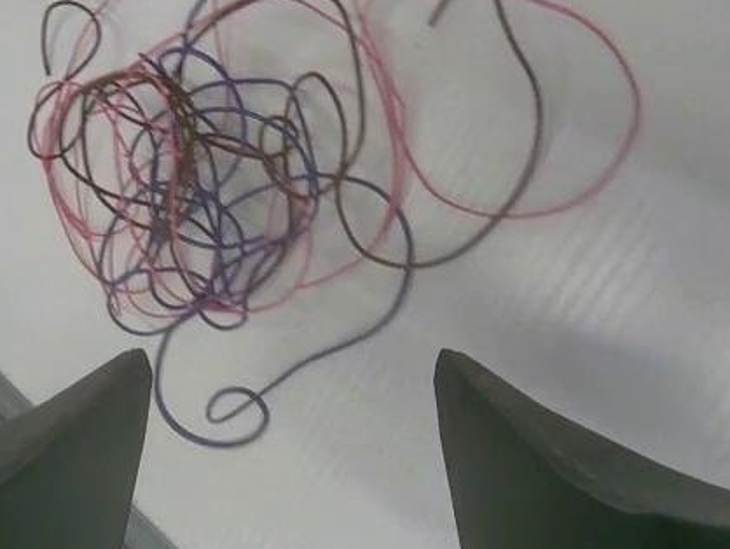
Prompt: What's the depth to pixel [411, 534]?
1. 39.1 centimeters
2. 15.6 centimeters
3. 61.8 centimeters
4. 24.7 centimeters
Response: 4

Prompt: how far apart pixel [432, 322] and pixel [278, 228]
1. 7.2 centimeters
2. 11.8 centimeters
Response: 1

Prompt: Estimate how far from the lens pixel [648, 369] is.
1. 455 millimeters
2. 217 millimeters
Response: 2

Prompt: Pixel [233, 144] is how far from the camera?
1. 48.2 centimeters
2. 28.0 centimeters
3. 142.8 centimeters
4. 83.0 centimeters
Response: 2

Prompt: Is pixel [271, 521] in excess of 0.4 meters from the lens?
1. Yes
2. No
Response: 2

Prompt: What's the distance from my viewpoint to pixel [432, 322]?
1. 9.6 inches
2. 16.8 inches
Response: 1

